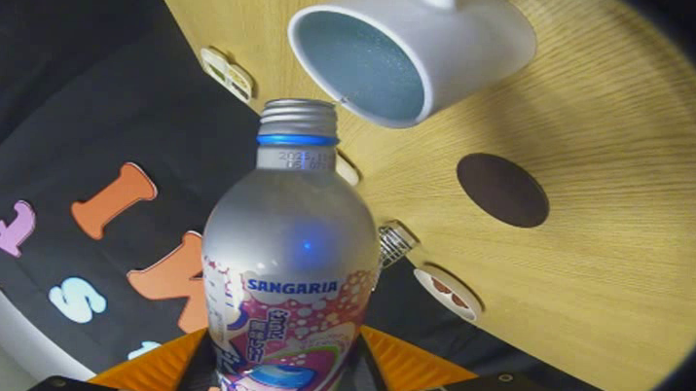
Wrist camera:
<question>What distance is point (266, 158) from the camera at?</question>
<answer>10.3 centimetres</answer>
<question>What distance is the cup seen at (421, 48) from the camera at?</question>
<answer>9.0 centimetres</answer>
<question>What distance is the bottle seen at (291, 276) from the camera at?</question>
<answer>8.8 centimetres</answer>
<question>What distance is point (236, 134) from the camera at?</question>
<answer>80.8 centimetres</answer>
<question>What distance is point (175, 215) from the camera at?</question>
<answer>77.1 centimetres</answer>
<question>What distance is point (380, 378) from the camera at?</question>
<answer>9.1 centimetres</answer>
